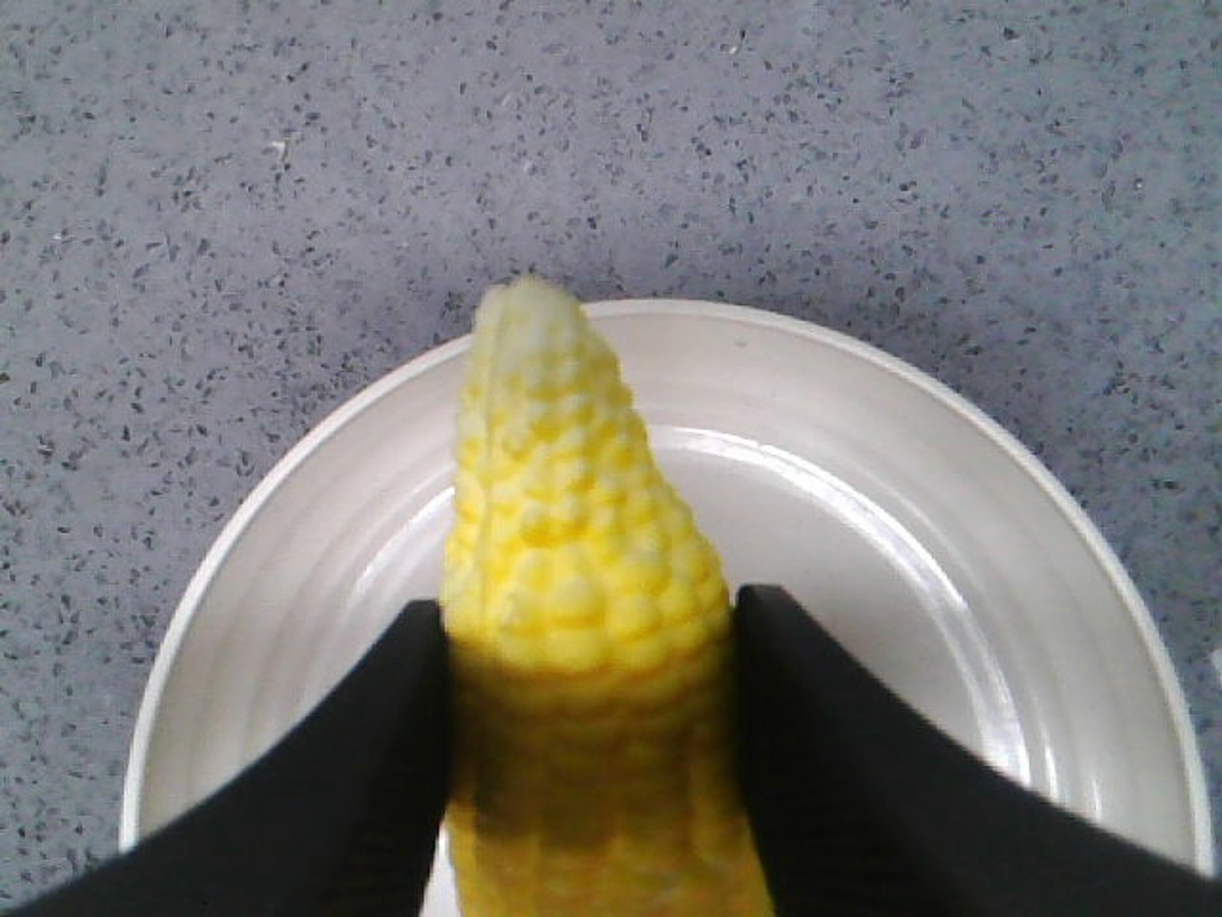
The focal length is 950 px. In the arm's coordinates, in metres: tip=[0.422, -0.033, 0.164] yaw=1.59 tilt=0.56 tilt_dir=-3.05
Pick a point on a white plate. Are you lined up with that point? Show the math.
White plate: at (842, 478)
Spot straight below the gripper: (592, 658)
Offset right in the picture: about 0.051 m
Offset up in the picture: about 0.032 m
Picture right, in the arm's axes = (cos(yaw), sin(yaw)) = (cos(1.59), sin(1.59)) = (-0.019, 1.000)
Picture up, in the arm's axes = (-sin(yaw), cos(yaw)) = (-1.000, -0.019)
Move = offset right * picture right + offset up * picture up = 0.051 * (-0.019, 1.000) + 0.032 * (-1.000, -0.019) = (-0.033, 0.050) m
Target = tip + move = (0.422, -0.033) + (-0.033, 0.050) = (0.389, 0.017) m
Length of the move = sqrt((-0.033)^2 + 0.050^2) = 0.060 m
Lined up (within 0.02 m)? 0.060 >= 0.02, so no
